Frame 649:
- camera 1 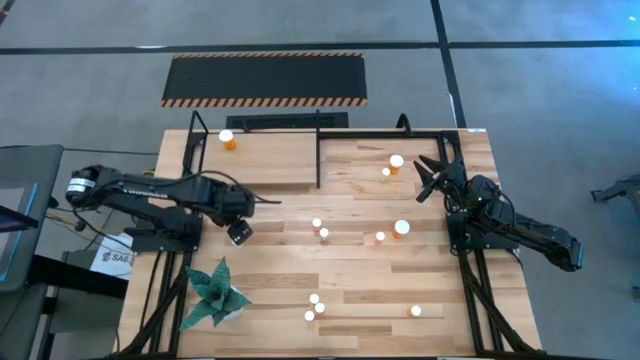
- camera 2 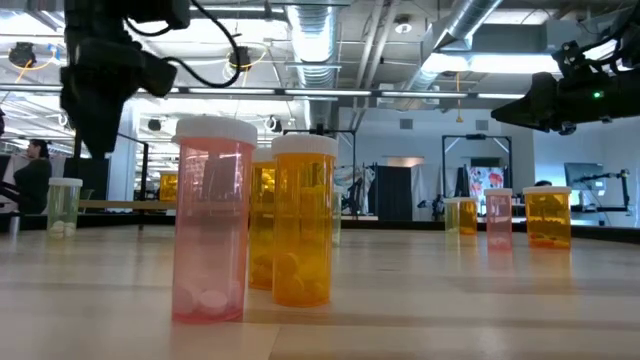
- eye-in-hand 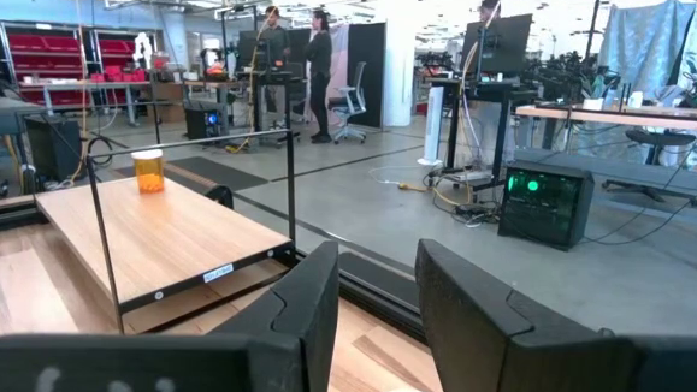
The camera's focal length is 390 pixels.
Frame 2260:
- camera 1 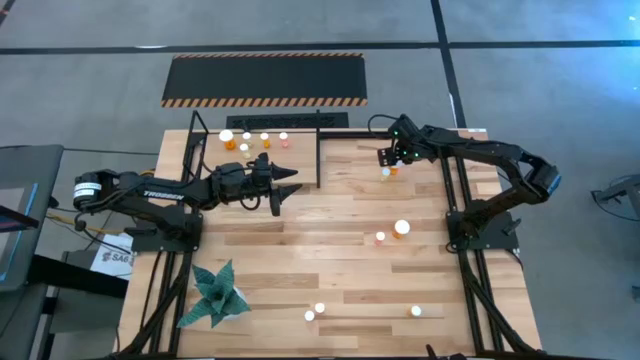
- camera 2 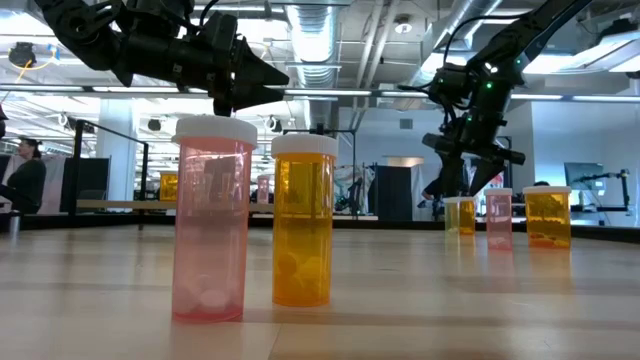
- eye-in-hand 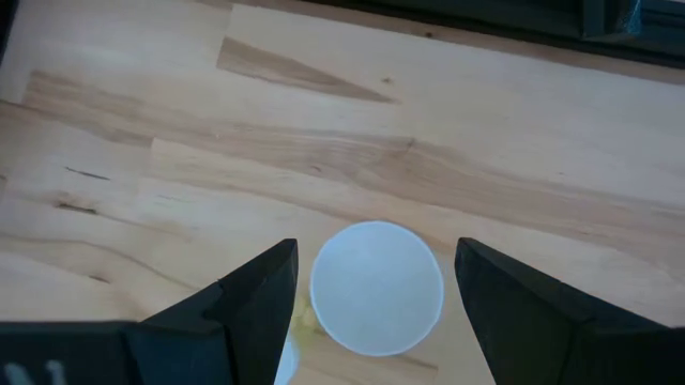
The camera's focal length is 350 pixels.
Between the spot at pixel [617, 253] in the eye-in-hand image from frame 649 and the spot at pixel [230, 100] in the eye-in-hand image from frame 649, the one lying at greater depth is the spot at pixel [230, 100] in the eye-in-hand image from frame 649.
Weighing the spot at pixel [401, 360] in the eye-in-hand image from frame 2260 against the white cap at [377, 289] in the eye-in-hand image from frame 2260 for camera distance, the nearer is the white cap at [377, 289] in the eye-in-hand image from frame 2260.
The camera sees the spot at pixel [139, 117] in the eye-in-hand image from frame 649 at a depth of 16 ft.
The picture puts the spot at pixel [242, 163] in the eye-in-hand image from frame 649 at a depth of 13 ft.
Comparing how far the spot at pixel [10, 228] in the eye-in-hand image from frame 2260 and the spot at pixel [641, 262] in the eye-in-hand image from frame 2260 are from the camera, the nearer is the spot at pixel [641, 262] in the eye-in-hand image from frame 2260.
